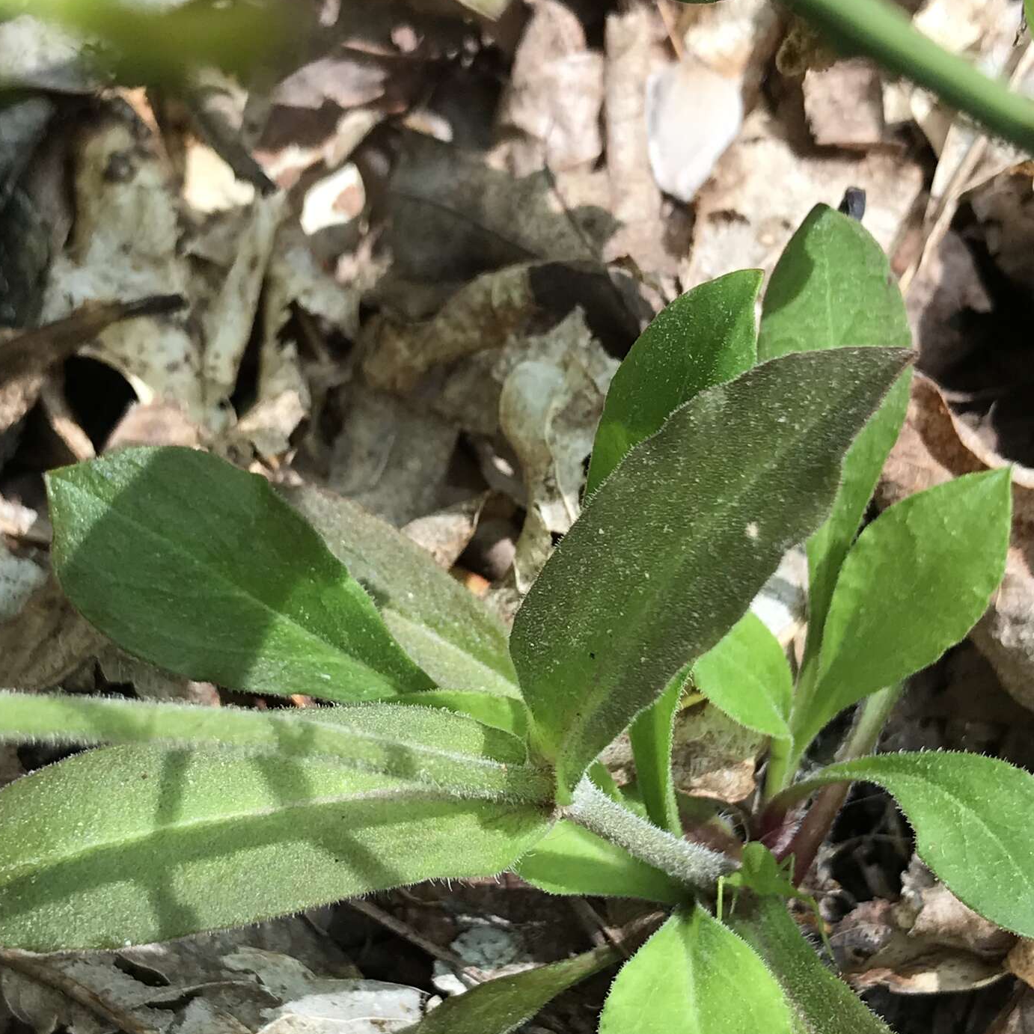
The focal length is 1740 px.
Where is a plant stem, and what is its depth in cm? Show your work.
Location: (835, 791)
Opposite edges: (794, 878), (895, 682)
Apparent size = √((895 - 794)² + (878 - 682)²) = 220 px
Real size ≈ 2.6 cm
Distance from the camera = focal length · real size / apparent size = 1740 · 2.6 / 220 = 20.6 cm
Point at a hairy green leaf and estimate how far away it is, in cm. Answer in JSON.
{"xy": [222, 836], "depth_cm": 16.6}
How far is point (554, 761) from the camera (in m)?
0.169
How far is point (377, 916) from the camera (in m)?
0.208
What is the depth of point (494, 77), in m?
0.250
